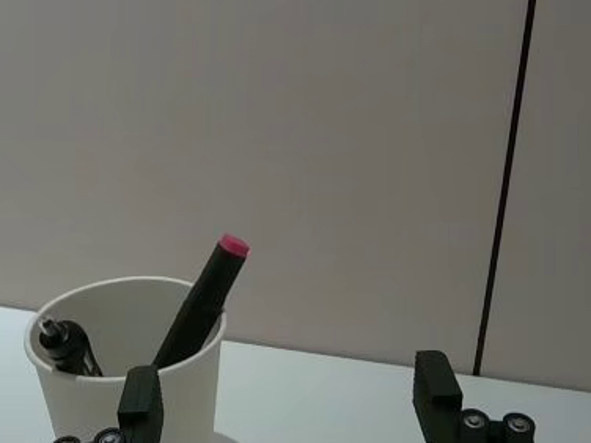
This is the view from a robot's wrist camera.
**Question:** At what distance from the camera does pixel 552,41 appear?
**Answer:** 13.2 inches

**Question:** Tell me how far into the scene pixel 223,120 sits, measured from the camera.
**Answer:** 15.5 inches

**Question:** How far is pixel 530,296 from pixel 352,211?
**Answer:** 4.9 inches

